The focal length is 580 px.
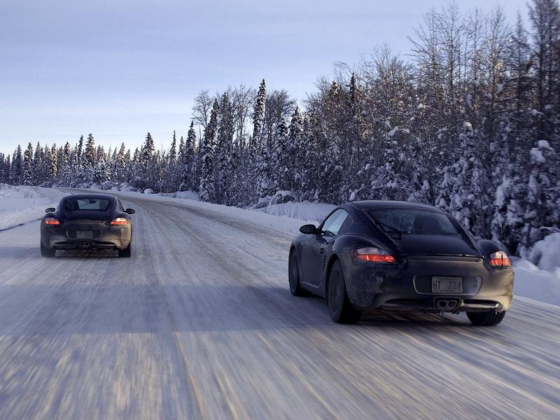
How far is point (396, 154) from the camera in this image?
2883 cm

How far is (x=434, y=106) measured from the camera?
74.0ft

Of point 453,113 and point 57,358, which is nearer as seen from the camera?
point 57,358

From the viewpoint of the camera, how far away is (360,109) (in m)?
34.2

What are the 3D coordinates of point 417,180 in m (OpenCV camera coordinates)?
(6.32, -1.37, 26.50)

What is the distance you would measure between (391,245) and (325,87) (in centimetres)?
3243

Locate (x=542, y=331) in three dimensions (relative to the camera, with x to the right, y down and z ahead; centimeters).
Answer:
(285, 132, 625)

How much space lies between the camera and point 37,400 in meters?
3.68

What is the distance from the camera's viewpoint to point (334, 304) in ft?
21.5

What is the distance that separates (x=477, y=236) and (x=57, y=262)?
45.1ft

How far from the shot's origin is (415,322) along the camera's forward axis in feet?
21.5

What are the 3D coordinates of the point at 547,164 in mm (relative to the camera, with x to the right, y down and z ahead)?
(6847, -1176, 14781)

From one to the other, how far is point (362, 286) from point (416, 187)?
21.5m

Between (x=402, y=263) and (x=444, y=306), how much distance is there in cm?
61

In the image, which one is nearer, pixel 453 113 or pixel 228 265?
pixel 228 265

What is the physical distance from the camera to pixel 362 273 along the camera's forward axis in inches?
234

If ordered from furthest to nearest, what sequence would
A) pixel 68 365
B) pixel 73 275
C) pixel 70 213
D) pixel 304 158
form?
pixel 304 158
pixel 70 213
pixel 73 275
pixel 68 365

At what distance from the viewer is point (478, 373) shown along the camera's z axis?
454 centimetres

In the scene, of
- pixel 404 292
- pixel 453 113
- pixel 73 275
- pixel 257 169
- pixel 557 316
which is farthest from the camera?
pixel 257 169

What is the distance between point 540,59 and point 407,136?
1020 cm

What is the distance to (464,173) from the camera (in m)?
20.3

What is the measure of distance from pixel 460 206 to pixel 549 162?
5437 millimetres
